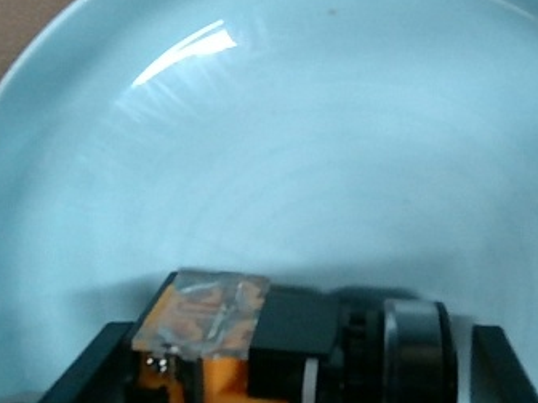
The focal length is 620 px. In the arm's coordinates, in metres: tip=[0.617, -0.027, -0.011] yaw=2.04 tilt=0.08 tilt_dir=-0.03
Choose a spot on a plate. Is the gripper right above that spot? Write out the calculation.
Plate: at (329, 95)
Where the gripper would land: (304, 364)
Error right in the picture ≈ 0.010 m
Error up in the picture ≈ 0.072 m
Picture right, in the arm's axes = (cos(yaw), sin(yaw)) = (cos(2.04), sin(2.04)) = (-0.452, 0.892)
Picture up, in the arm's axes = (-sin(yaw), cos(yaw)) = (-0.892, -0.452)
Move = error right * picture right + error up * picture up = 0.010 * (-0.452, 0.892) + 0.072 * (-0.892, -0.452) = (-0.069, -0.024) m
Target = tip + move = (0.617, -0.027) + (-0.069, -0.024) = (0.548, -0.051) m
Distance to move = sqrt((-0.069)^2 + (-0.024)^2) = 0.073 m
Lined up (within 0.02 m)? 0.073 >= 0.02, so no
